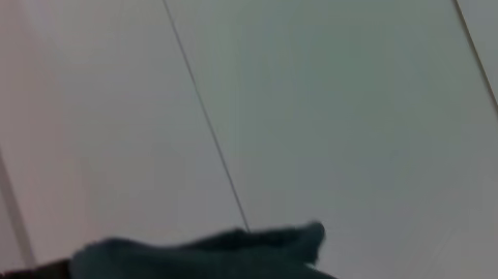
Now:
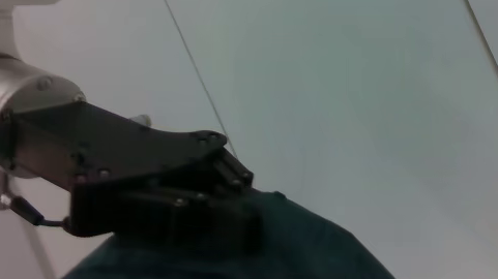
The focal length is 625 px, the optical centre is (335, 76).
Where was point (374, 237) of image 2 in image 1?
[364, 278]
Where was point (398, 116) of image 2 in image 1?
[395, 157]
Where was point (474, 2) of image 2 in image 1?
[480, 48]
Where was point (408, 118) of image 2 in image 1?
[406, 160]
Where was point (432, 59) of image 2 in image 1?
[433, 102]
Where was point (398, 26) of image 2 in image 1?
[400, 66]
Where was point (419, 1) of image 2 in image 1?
[424, 43]
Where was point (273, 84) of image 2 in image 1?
[271, 114]
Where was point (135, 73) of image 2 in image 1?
[132, 91]
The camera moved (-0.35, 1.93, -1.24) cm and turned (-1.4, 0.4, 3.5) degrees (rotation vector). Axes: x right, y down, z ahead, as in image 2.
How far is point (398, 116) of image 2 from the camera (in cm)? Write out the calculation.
In image 1: (395, 157)
Lens distortion: small
Corrected for the turn = (395, 157) rotated by (1.4, -0.4, -3.5) degrees = (395, 138)
Shift in y = 138 − 116 = 22 px
Pixels from centre = 138 − 76 = 62 px
Depth = (focal length × move down − pixels from centre × move ahead) ÷ shift = (625 × 1.93 − 62 × (-1.24)) ÷ 22 = (1206.25 − (-76.88)) ÷ 22 = 1283.13 ÷ 22 = 58.3 cm
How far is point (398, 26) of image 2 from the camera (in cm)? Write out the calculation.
In image 1: (400, 66)
Lens distortion: small
Corrected for the turn = (400, 66) rotated by (1.4, -0.4, -3.5) degrees = (394, 47)
Shift in y = 47 − 26 = 21 px
Pixels from centre = 47 − 76 = -29 px
Depth = (focal length × move down − pixels from centre × move ahead) ÷ shift = (625 × 1.93 − (-29) × (-1.24)) ÷ 21 = (1206.25 − 35.96) ÷ 21 = 1170.29 ÷ 21 = 55.7 cm
